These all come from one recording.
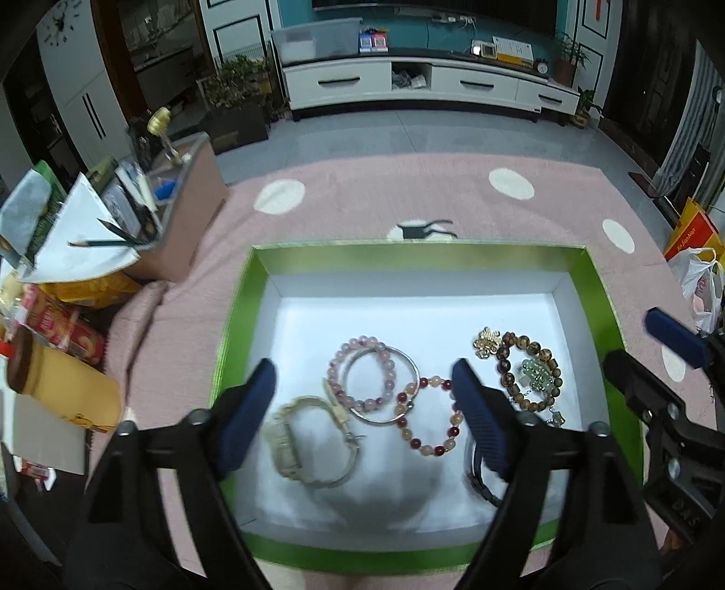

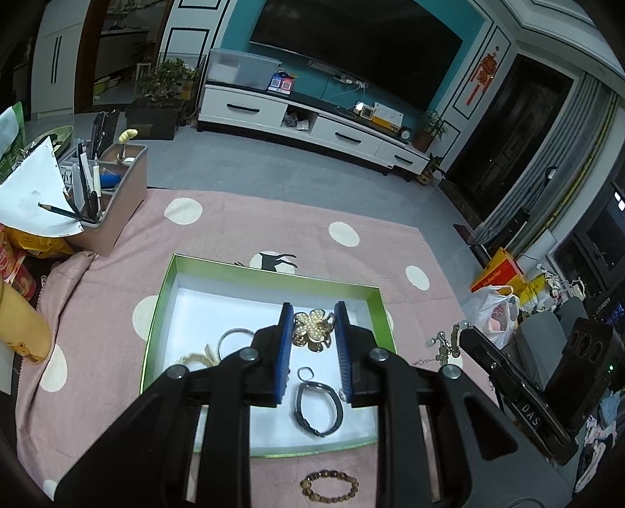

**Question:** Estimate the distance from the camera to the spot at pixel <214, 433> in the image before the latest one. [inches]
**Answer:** 2.6

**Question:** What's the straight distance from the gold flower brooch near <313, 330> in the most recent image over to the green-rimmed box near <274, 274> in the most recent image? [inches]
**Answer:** 6.5

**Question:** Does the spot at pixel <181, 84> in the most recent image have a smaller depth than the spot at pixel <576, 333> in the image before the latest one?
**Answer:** no

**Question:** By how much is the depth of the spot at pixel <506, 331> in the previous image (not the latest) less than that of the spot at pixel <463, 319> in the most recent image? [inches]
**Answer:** 9.8

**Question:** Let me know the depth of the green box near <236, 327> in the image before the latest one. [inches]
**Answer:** 6.6

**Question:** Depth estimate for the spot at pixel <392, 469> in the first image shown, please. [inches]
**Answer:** 6.6

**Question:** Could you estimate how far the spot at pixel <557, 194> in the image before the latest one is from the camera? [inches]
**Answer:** 12.8

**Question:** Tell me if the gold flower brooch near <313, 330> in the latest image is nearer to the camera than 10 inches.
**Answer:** yes

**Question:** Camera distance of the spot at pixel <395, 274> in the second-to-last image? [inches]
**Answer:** 8.5

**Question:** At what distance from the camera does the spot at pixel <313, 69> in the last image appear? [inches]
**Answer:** 60.1

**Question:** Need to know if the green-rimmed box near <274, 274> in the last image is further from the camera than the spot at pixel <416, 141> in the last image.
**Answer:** no

